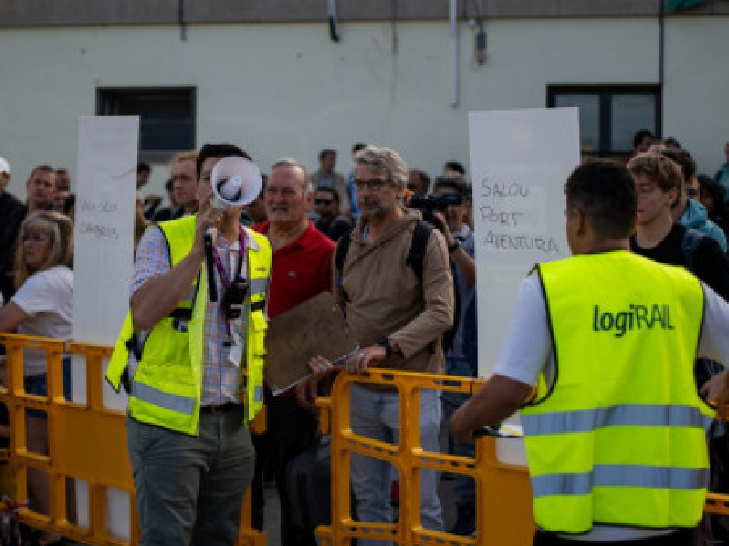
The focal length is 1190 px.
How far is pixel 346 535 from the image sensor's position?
476 centimetres

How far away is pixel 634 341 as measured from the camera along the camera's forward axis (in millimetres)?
3153

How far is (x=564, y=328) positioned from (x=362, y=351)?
171cm

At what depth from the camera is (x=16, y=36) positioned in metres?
17.3

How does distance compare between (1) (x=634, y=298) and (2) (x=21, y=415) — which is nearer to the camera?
(1) (x=634, y=298)

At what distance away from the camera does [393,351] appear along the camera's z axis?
194 inches

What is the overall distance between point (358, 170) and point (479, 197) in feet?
2.52

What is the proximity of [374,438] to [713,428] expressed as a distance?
140 centimetres

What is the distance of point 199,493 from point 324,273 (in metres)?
1.37

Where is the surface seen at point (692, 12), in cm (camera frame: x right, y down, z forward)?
(424, -337, 1560)

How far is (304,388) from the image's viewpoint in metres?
4.96

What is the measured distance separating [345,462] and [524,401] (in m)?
1.59

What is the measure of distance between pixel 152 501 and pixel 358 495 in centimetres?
108

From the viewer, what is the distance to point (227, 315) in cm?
445

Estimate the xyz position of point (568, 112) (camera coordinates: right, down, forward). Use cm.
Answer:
(73, -58, 429)

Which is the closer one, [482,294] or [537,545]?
[537,545]

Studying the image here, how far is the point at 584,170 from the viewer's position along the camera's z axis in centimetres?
334

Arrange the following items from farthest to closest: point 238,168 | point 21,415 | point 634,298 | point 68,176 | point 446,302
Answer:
point 68,176
point 21,415
point 446,302
point 238,168
point 634,298

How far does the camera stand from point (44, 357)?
6335 millimetres

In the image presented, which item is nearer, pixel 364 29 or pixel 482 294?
pixel 482 294

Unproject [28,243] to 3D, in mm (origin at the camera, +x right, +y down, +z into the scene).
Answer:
(-1809, -161, 6324)

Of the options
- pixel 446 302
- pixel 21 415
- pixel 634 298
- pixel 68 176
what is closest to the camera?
pixel 634 298

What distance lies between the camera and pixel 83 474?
5656 millimetres
